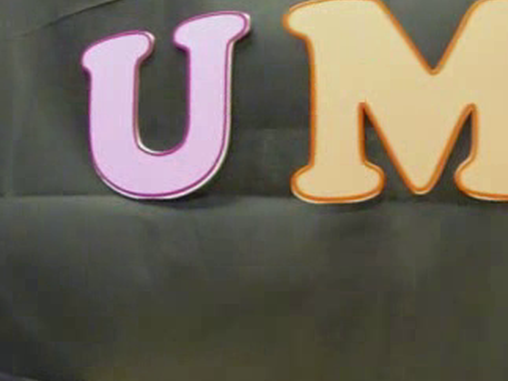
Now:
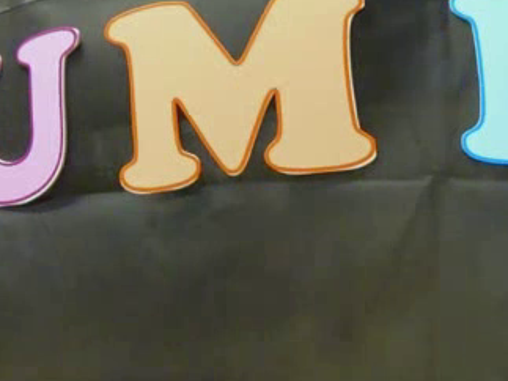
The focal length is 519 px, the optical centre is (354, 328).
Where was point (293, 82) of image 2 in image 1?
[492, 100]
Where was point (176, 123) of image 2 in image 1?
[361, 130]
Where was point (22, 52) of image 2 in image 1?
[181, 34]
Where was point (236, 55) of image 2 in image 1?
[433, 63]
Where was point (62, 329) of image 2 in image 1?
[203, 338]
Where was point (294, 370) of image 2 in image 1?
out of view
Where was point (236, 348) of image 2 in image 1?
[401, 378]
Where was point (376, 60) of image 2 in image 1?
out of view
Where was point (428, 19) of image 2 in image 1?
out of view
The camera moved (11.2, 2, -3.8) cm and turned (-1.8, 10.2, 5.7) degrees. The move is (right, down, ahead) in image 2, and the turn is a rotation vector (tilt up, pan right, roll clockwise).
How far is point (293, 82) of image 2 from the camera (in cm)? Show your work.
Same point in image 1: (492, 100)
Lens distortion: too large to triangulate
Depth by eye ≈ 59.5 cm
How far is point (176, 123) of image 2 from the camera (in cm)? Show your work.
Same point in image 1: (361, 130)
Lens distortion: too large to triangulate
Depth by eye ≈ 61.8 cm
